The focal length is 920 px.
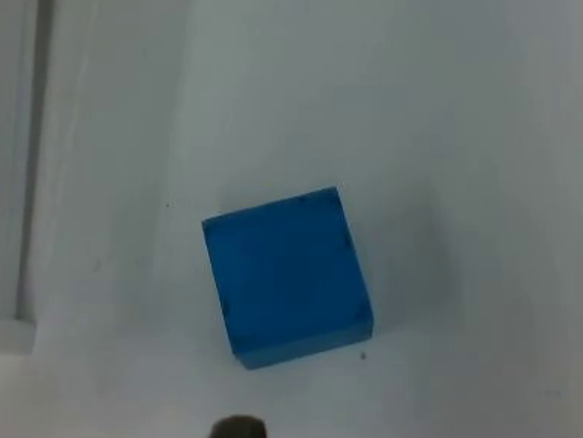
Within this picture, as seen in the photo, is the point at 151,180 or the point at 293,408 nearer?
the point at 293,408

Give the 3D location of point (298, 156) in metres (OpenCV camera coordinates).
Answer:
(0.003, -0.026, 0.374)

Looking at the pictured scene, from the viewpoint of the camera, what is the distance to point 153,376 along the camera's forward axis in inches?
13.88

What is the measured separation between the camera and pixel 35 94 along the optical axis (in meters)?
0.392

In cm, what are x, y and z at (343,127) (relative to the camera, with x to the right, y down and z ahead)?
(2.1, -3.7, 37.7)

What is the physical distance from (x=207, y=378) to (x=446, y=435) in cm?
9.2

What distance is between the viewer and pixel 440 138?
1.220 feet

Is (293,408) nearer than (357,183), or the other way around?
(293,408)

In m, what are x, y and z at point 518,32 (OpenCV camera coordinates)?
(0.094, -0.077, 0.383)

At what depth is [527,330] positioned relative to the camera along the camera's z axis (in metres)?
0.347

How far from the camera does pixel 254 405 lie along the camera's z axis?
0.346 m

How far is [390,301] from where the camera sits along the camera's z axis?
354 millimetres

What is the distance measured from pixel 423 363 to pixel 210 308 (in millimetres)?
85

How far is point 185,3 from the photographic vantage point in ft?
1.308

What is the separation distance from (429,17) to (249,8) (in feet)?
0.250

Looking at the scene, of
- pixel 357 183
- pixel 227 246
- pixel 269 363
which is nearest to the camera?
pixel 227 246

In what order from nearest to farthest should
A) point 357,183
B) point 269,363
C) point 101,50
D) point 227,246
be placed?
point 227,246, point 269,363, point 357,183, point 101,50

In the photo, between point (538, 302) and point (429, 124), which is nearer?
point (538, 302)

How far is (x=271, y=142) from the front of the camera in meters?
0.377

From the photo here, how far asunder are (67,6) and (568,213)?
228mm

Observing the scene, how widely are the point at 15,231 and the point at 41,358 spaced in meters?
0.050

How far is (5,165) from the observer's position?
35.0 cm

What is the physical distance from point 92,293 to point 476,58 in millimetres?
183
